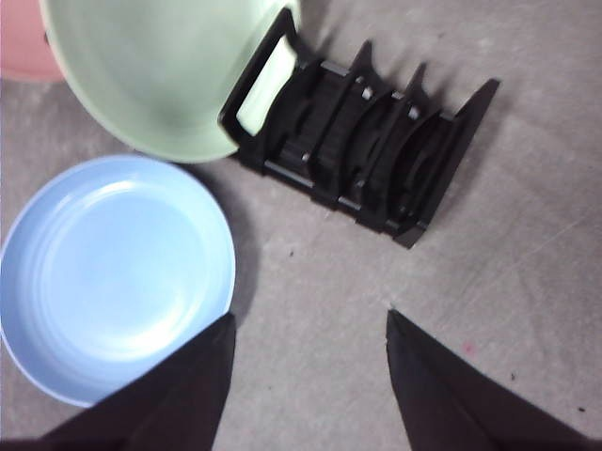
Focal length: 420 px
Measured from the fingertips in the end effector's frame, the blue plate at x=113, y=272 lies 16.6cm to the left, 9.8cm down and 21.9cm forward.
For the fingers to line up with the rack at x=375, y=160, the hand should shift 4.5cm to the right.
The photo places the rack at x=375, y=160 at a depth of 29.0cm.
